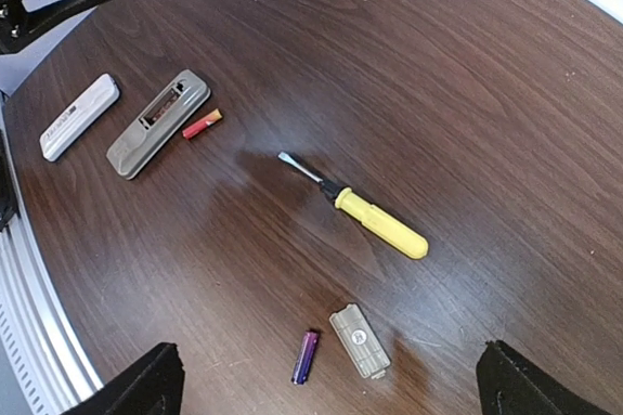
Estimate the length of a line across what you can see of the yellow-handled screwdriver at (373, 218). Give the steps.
Real span ≈ 15.0 cm
Endpoints: (279, 154), (426, 254)
Apparent span = √((426 - 279)² + (254 - 154)²) = 178 px
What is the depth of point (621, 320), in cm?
22.5
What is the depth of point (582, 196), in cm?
27.2
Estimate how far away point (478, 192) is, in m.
0.292
